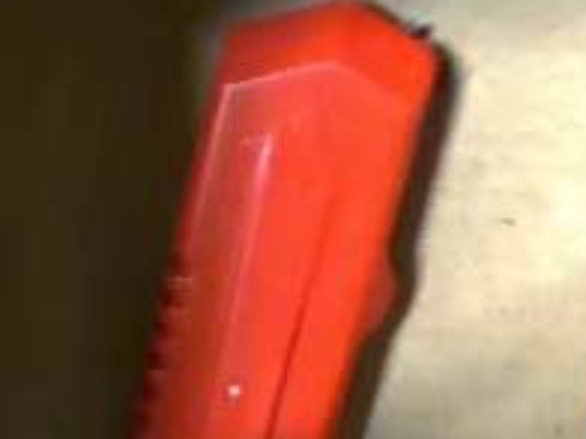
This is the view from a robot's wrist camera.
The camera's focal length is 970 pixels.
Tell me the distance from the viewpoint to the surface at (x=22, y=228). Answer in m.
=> 0.12m.
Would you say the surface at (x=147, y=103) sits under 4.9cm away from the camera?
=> No.
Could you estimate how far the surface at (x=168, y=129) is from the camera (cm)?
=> 12cm.
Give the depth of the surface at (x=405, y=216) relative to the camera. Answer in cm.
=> 12cm.
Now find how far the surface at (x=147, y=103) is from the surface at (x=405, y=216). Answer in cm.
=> 3cm.
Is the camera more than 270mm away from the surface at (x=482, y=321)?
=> No.
